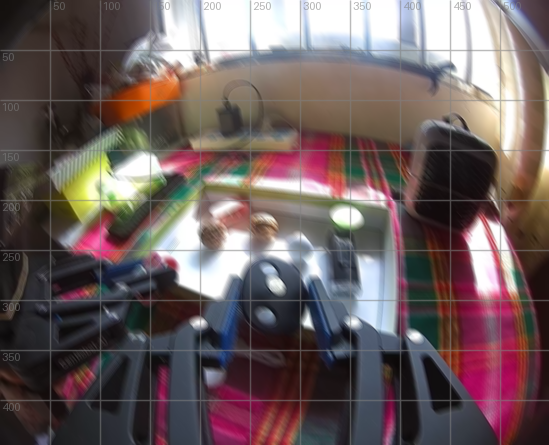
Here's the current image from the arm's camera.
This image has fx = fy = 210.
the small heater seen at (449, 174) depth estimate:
6.6 inches
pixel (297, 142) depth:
16.9 inches
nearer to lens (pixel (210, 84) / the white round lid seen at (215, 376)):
The white round lid seen at (215, 376)
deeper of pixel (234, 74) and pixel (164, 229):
Pixel (234, 74)
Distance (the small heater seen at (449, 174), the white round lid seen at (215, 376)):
11.7 inches
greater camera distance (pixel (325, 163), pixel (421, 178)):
Pixel (325, 163)
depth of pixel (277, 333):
3.9 inches
